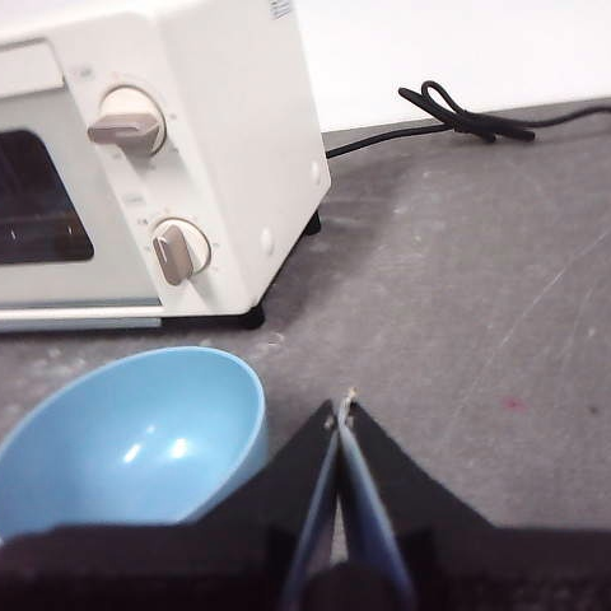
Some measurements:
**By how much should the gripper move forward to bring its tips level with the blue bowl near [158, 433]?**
roughly 14.6 centimetres

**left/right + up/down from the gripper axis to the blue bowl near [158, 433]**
9.6 centimetres to the left and 10.3 centimetres down

